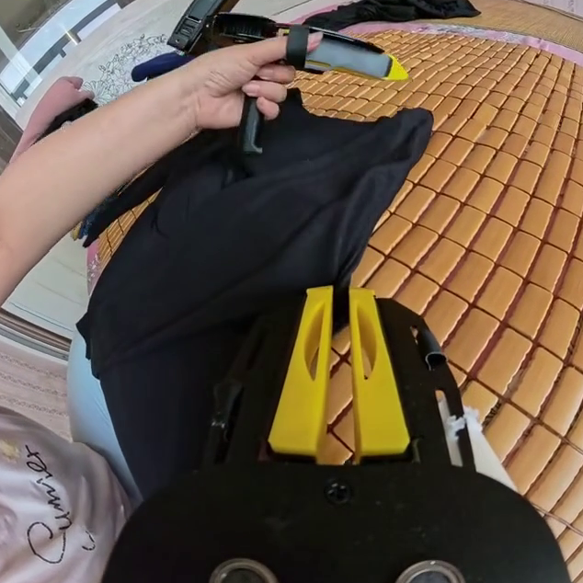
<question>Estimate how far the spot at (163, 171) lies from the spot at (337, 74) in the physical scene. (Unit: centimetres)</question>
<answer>About 39.2 cm</answer>
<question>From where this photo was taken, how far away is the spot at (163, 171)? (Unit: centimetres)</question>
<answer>About 47.4 cm</answer>
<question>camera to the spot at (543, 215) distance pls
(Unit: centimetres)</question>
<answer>About 13.9 cm</answer>
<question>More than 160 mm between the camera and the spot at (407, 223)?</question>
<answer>Yes</answer>
